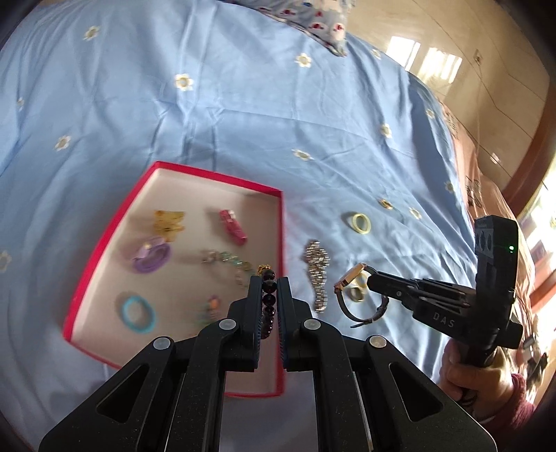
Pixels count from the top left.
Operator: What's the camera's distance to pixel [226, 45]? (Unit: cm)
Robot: ~37.4 cm.
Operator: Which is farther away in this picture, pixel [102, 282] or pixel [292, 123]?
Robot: Pixel [292, 123].
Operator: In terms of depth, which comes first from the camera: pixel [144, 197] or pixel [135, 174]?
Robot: Pixel [144, 197].
